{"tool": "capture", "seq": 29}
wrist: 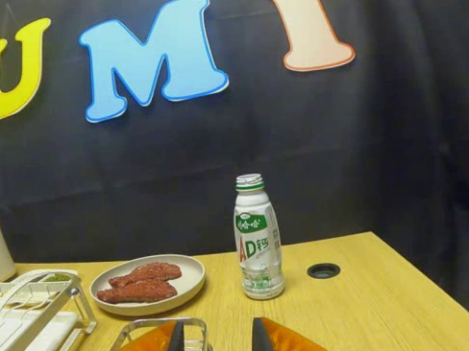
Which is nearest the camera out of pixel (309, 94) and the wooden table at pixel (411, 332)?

the wooden table at pixel (411, 332)

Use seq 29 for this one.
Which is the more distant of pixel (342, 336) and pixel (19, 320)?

pixel (19, 320)

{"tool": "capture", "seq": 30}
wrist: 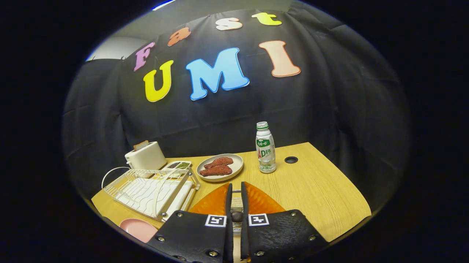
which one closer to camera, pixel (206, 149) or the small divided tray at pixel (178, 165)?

the small divided tray at pixel (178, 165)

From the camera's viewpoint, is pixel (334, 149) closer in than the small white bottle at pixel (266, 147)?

no

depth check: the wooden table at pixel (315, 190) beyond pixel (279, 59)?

no

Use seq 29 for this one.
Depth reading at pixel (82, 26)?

65.8 centimeters

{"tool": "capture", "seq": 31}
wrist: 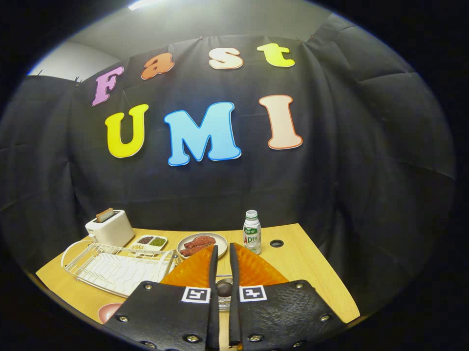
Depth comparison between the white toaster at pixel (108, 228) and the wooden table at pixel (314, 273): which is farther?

the white toaster

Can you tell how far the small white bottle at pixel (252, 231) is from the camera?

46.6 centimeters

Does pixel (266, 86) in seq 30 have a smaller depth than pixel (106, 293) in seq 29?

no

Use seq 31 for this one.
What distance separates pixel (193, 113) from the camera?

67.8 centimeters

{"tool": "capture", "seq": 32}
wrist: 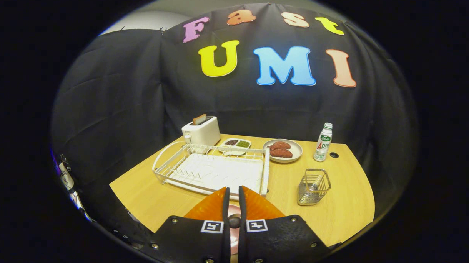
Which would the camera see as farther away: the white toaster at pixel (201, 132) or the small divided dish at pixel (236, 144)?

the small divided dish

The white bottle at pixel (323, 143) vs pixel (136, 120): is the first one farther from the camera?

no

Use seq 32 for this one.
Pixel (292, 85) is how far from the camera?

62.1 centimeters

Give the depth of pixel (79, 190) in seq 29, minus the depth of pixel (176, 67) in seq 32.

-14.5 centimeters

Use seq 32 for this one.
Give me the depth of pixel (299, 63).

55.0 centimeters

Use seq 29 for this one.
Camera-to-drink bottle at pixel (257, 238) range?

39.7 centimeters

